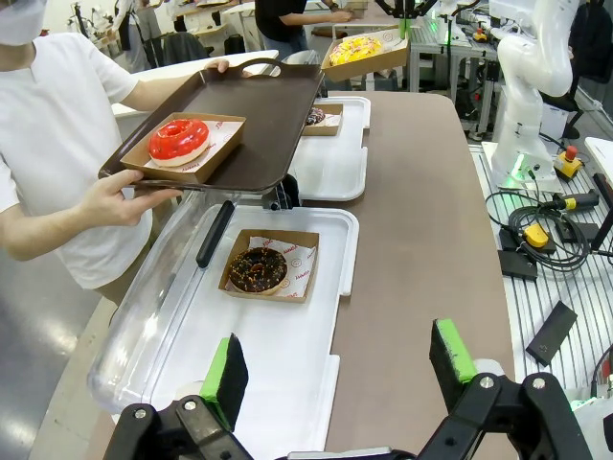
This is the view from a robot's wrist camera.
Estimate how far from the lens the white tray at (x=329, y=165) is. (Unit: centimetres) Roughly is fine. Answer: The camera is 75 cm from the white tray at (x=329, y=165).
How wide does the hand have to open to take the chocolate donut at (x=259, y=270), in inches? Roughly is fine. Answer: Probably around 4 in.
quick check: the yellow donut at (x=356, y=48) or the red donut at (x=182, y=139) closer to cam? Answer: The red donut is nearer.
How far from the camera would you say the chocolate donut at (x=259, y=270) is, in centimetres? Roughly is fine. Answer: It's about 55 cm away.
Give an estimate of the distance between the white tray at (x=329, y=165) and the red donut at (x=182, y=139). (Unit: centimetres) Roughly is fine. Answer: About 38 cm.
